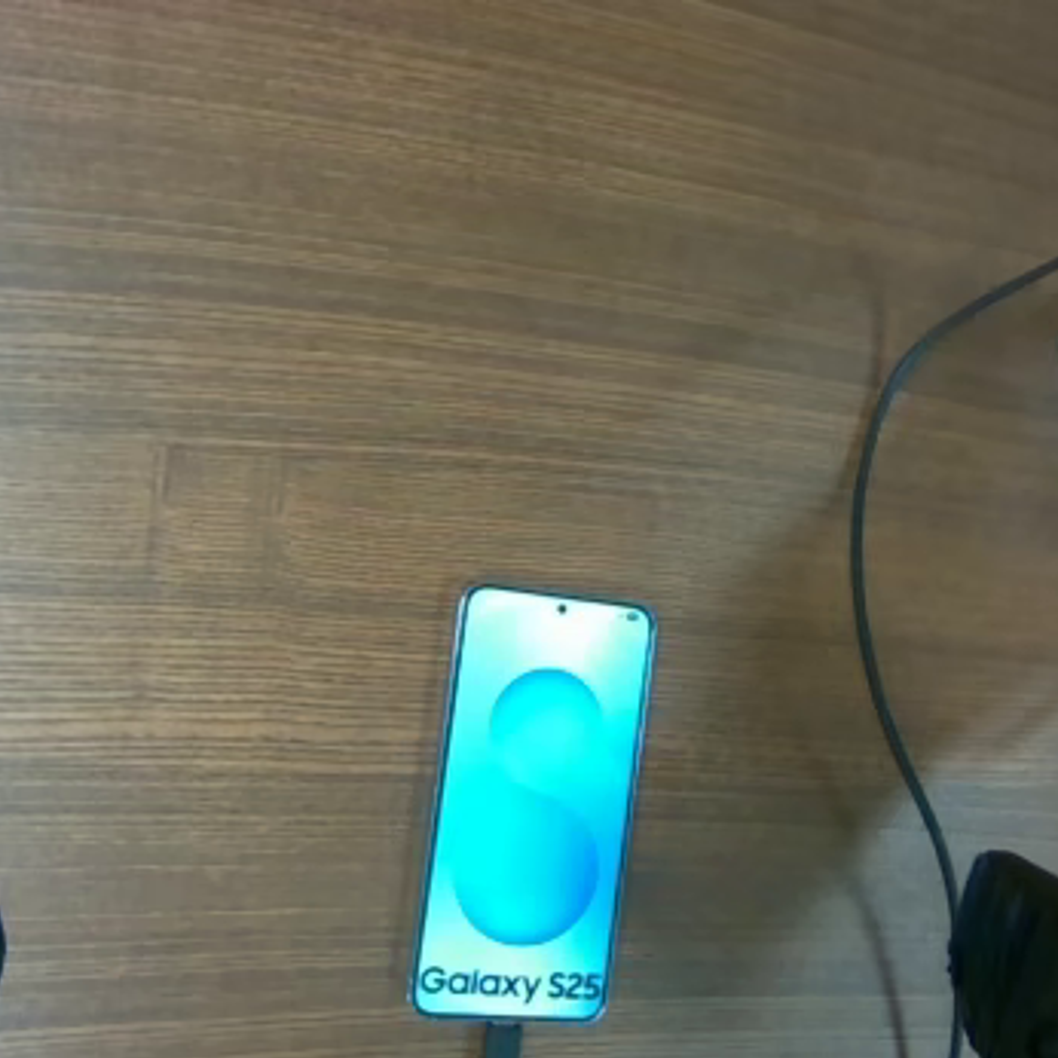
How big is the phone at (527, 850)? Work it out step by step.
True span: about 14.4 cm
Opposite edges: (506, 1019), (561, 597)
Span in the image = sqrt((561 - 506)^2 + (1019 - 597)^2) = 426 px
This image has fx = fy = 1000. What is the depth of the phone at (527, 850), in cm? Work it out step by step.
Depth = focal length * true span / span in the image = 1000 * 14.4 / 426 = 33.8 cm
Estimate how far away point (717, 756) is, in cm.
36.6
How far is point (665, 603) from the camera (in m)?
0.363
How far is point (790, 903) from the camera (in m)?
0.373
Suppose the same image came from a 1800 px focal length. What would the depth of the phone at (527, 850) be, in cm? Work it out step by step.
Depth = focal length * true span / span in the image = 1800 * 14.4 / 426 = 60.8 cm
